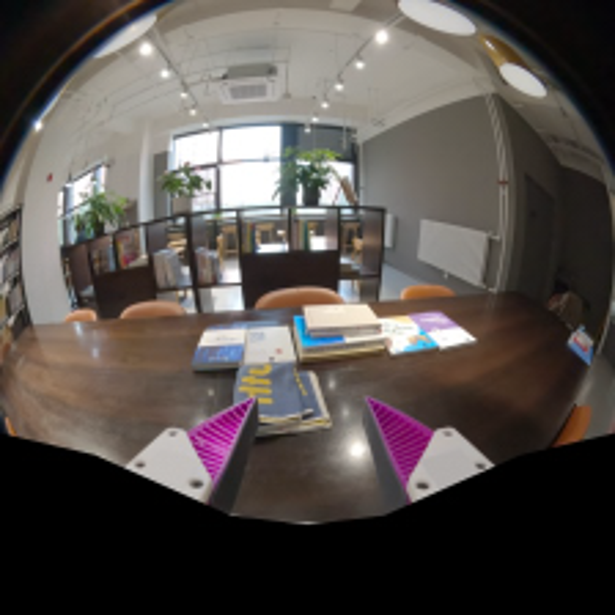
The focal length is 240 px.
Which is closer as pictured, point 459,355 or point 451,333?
point 459,355

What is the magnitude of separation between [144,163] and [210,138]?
182.0 centimetres

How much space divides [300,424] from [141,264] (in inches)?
72.81

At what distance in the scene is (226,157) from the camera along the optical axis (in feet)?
16.160

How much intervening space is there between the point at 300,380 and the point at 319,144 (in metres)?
6.268

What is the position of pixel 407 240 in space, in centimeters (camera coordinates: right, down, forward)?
(182.7, -121.8, 402.6)

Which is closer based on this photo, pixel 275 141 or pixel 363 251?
pixel 363 251

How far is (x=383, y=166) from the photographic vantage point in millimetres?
4273

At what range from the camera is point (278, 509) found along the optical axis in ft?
0.925

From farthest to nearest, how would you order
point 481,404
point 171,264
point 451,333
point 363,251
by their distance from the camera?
point 363,251
point 171,264
point 451,333
point 481,404

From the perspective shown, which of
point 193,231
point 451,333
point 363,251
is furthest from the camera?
point 363,251

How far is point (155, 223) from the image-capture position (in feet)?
5.043

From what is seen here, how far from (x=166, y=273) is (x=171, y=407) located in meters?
1.522

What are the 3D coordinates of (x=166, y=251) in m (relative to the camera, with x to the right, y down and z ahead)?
(-1.156, -0.452, 1.676)

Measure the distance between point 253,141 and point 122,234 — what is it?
16.007ft

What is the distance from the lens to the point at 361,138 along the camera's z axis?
4.836 m

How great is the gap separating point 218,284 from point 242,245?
0.358 metres

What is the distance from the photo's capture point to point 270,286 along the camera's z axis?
1773 mm

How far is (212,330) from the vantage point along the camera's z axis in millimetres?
783

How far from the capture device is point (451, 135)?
219.5cm

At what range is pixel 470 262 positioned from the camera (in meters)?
2.485

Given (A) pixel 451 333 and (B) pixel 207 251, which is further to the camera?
(B) pixel 207 251

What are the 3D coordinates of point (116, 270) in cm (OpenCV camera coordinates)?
(-161.6, -30.6, 152.2)
